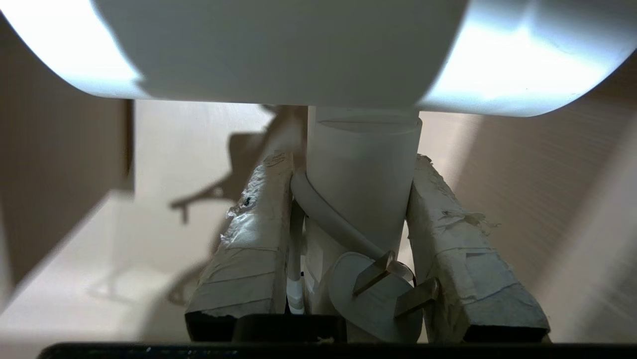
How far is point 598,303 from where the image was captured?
0.782 ft

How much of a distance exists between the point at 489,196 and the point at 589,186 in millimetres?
110

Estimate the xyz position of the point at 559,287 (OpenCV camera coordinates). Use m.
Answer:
(0.203, 0.090, 0.269)

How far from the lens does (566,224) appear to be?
27.0 centimetres

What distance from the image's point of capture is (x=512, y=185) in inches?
12.99

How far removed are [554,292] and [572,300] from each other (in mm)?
16

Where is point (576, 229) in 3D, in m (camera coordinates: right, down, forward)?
(0.210, 0.039, 0.260)

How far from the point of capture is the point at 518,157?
0.326 metres

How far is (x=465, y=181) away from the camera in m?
0.403

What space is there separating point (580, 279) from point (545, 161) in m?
0.105

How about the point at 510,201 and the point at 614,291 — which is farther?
the point at 510,201

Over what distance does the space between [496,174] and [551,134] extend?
0.237ft

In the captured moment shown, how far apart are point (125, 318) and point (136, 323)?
0.020 m

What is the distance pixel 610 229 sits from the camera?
0.236m

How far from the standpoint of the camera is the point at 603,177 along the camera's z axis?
0.801ft

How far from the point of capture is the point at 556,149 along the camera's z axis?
0.286m

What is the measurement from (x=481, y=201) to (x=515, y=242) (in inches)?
2.57

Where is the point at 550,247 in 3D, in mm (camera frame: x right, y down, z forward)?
(204, 58, 282)

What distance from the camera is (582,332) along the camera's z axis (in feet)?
0.814
